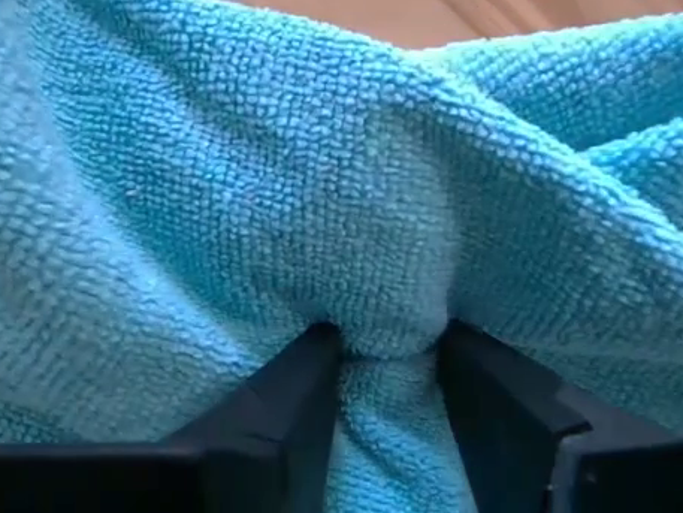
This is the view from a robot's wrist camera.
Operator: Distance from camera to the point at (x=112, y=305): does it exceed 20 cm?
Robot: No
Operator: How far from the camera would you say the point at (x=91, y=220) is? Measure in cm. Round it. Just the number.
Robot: 8
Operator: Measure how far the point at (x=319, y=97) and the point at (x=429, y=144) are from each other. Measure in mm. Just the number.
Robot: 19
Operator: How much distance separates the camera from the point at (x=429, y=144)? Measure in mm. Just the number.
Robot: 78
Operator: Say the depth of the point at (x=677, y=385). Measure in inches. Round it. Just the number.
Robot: 4
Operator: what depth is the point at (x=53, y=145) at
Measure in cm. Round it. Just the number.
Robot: 8
